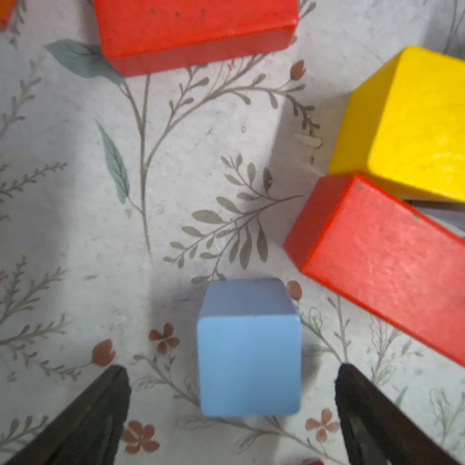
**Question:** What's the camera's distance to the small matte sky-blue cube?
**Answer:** about 7.6 cm

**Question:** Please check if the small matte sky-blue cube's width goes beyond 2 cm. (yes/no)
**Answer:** yes

